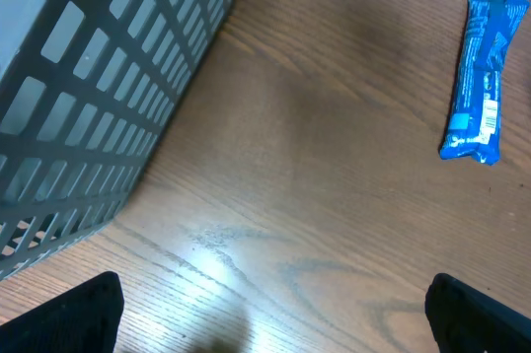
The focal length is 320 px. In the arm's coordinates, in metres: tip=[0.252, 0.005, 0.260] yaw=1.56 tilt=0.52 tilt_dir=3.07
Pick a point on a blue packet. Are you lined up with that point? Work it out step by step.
Blue packet: at (494, 15)
Spot straight below the gripper: (263, 222)
Error right in the image: about 0.255 m
Error up in the image: about 0.234 m
Image right, in the arm's axes = (cos(yaw), sin(yaw)) = (cos(1.56), sin(1.56)) = (0.011, 1.000)
Image up, in the arm's axes = (-sin(yaw), cos(yaw)) = (-1.000, 0.011)
Move = error right * image right + error up * image up = 0.255 * (0.011, 1.000) + 0.234 * (-1.000, 0.011) = (-0.231, 0.258) m
Target = tip + move = (0.252, 0.005) + (-0.231, 0.258) = (0.021, 0.263) m
Distance to move = sqrt((-0.231)^2 + 0.258^2) = 0.346 m
Lined up (within 0.02 m)? 0.346 >= 0.02, so no
